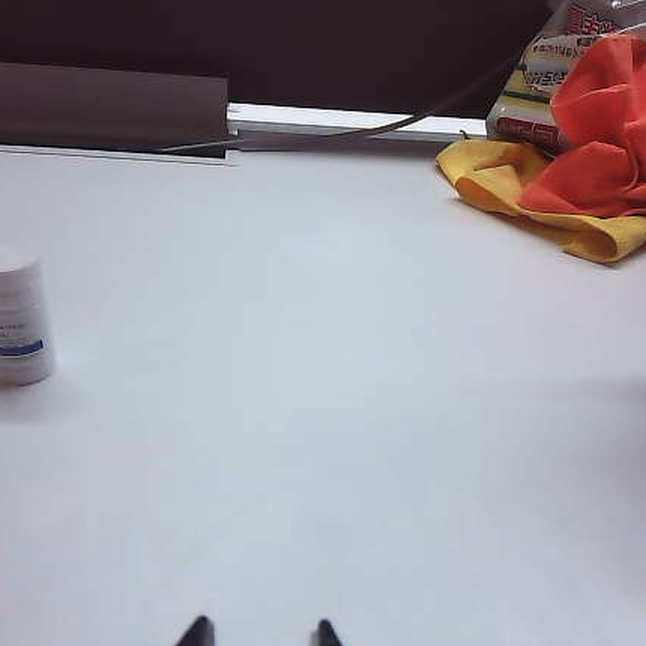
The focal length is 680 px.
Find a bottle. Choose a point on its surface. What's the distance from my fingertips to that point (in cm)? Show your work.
Where the fingertips would meet: at (260, 624), depth ≈ 9.6 cm
Bottle: at (3, 274), depth ≈ 31.5 cm
Ahead = object depth - fingertip depth = 31.5 - 9.6 = 21.9 cm
Right of the fingertips ≈ -13.8 cm
Down from the fingertips ≈ -7.6 cm
Total distance = √(ahead² + right² + down²) = √(21.9² + (-13.8)² + (-7.6)²) = 27.0 cm
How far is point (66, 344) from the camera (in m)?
0.380
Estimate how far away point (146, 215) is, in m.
0.540
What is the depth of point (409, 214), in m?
0.589
